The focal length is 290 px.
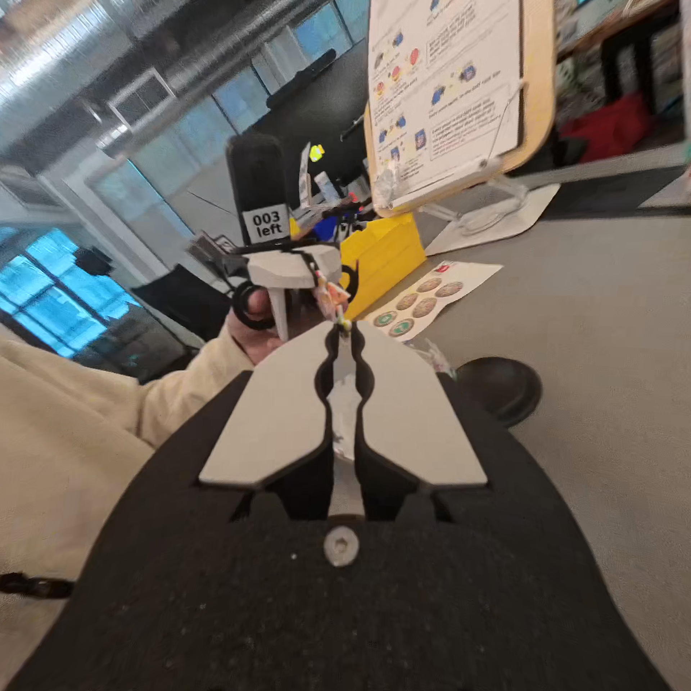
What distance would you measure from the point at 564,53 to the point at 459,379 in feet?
9.902

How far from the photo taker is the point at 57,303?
4.451m

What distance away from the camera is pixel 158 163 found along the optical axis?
4.334m

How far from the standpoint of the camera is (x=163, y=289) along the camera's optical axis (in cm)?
128.2

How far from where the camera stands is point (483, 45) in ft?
1.283

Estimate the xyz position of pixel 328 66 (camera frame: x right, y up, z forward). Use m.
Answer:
(-0.181, 2.965, 3.076)

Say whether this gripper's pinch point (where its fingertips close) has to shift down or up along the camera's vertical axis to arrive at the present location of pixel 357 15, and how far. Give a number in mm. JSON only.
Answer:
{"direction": "up", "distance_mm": 4738}

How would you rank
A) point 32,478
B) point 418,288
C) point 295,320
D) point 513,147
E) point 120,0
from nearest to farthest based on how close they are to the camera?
point 295,320 < point 32,478 < point 513,147 < point 418,288 < point 120,0

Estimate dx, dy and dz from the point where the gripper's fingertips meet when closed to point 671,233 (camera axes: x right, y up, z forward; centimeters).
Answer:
(34.1, 10.8, 15.9)

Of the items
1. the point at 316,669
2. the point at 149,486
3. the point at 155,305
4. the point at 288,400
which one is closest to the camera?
the point at 316,669

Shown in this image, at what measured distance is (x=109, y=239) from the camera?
4.260m

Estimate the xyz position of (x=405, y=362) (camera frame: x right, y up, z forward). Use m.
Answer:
(0.020, -0.006, 0.098)

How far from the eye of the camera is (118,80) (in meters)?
3.306

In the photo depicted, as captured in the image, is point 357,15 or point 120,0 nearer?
point 120,0

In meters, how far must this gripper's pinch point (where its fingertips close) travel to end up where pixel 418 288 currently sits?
0.428

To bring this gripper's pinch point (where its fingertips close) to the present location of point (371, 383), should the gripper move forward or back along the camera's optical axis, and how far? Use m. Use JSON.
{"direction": "back", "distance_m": 0.052}

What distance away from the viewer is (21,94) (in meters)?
2.283

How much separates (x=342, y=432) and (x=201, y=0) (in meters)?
5.324

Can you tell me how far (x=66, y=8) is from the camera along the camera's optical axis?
7.123 feet

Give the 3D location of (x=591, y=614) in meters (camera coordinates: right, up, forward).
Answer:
(0.038, -0.042, 0.045)

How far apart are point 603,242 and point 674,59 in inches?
156.98

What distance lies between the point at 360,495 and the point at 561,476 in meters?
0.162

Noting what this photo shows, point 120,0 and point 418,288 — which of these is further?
point 120,0

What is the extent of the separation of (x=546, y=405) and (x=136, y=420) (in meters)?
0.495

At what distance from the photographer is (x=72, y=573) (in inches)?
9.65

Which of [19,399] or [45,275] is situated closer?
[19,399]

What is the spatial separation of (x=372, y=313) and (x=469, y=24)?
428 mm
